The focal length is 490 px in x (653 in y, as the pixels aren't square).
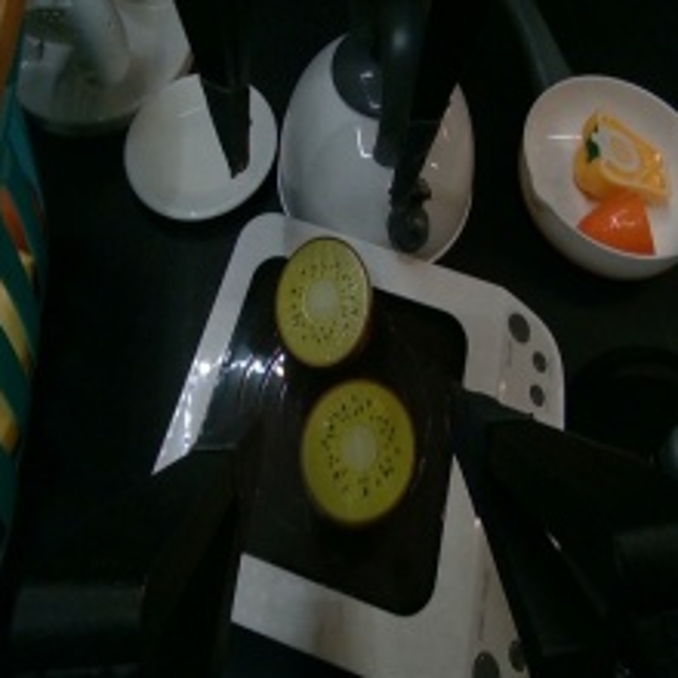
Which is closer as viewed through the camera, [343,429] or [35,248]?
[343,429]

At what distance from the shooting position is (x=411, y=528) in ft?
0.639

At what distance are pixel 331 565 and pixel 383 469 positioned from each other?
40mm

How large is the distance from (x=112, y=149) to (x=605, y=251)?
0.291 m

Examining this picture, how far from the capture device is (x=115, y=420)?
23.8cm

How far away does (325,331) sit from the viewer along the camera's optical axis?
201 mm

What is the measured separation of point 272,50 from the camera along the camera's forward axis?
34.4cm

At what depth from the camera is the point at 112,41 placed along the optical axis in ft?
0.967

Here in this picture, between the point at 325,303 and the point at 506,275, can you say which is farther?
the point at 506,275

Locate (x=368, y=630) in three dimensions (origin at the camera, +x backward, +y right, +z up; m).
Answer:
(-0.182, 0.011, -0.083)

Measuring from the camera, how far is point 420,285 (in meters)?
0.234

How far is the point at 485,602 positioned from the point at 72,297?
235mm

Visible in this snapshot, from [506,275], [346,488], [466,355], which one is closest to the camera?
[346,488]

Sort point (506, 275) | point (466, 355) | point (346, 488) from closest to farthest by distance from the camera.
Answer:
point (346, 488) → point (466, 355) → point (506, 275)

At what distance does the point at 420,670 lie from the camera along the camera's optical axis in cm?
17.7

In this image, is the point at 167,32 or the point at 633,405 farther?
the point at 167,32

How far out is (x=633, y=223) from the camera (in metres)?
0.264

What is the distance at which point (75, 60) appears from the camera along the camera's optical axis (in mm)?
315

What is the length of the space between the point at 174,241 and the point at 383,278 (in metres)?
0.124

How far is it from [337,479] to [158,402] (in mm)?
112

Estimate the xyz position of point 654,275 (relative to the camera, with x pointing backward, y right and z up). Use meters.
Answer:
(-0.275, 0.183, 0.028)

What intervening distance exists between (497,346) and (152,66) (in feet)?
0.846

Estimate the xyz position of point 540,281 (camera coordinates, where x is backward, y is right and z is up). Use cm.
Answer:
(-27.2, 11.5, 2.4)
